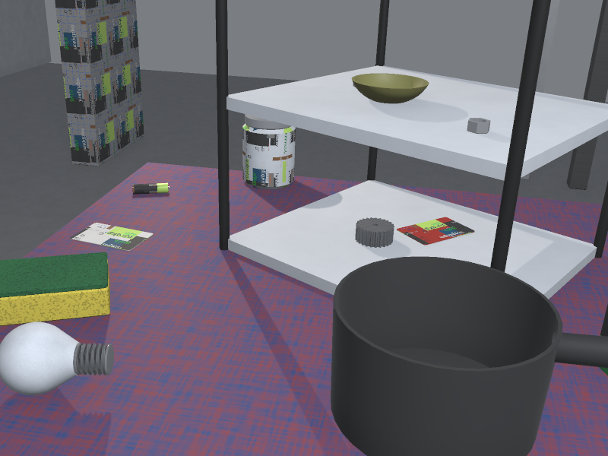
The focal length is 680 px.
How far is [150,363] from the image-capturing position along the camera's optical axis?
59.3 cm

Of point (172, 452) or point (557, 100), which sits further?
point (557, 100)

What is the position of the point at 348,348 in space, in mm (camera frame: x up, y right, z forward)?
(-86, 32, 484)

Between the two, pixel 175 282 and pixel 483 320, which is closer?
pixel 483 320

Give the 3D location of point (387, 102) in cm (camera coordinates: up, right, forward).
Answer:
(13.6, 9.0, 73.4)

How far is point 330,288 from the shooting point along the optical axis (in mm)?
718

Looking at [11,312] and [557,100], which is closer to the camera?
[11,312]

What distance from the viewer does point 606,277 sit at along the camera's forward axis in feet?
2.557

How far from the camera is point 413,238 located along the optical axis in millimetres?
826

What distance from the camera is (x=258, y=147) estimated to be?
3.213 feet

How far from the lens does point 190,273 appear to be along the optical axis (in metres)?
0.752

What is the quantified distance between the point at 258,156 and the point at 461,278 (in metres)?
0.468

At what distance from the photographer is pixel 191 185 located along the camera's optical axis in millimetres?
1014

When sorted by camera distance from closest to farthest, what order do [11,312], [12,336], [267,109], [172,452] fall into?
[172,452]
[12,336]
[11,312]
[267,109]

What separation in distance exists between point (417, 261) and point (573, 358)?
16.0 cm

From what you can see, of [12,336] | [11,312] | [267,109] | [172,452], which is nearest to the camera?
[172,452]

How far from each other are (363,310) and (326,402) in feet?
0.279

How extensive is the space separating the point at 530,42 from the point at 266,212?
49.1 centimetres

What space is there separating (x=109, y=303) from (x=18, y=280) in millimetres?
87

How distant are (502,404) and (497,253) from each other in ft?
0.505

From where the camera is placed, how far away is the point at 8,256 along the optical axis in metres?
2.220

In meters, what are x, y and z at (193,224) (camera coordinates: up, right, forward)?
(0.004, -0.144, 0.878)

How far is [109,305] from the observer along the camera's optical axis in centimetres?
66.3
